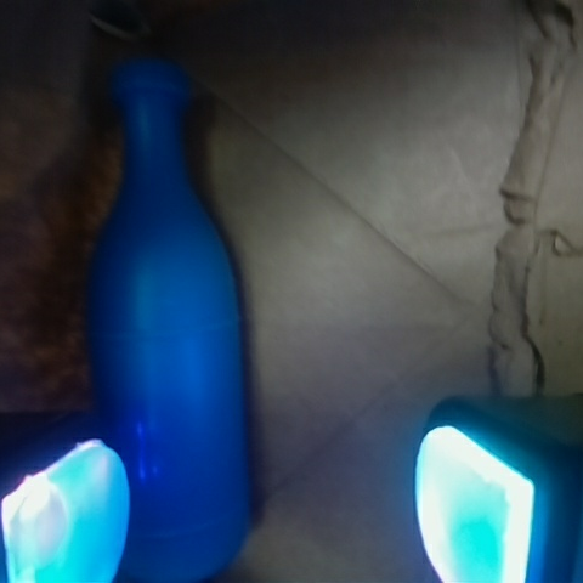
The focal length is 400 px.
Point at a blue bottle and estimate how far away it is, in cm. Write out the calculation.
Position in the image: (163, 318)
Edge pixels: (88, 325), (238, 316)
Size in the image = sqrt((238 - 88)^2 + (325 - 316)^2) = 150 px
Actual size ≈ 3.3 cm
Depth = focal length * actual size / size in the image = 400 * 3.3 / 150 = 8.8 cm
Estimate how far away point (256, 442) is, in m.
0.101
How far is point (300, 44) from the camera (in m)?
0.088
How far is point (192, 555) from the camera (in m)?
0.083
